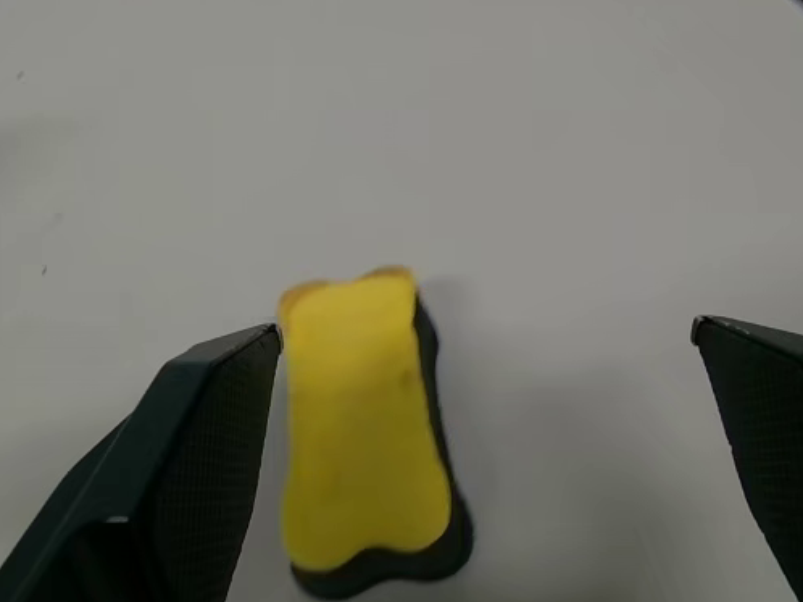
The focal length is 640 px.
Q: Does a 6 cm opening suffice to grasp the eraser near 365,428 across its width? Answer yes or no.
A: yes
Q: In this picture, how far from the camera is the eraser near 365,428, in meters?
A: 0.133
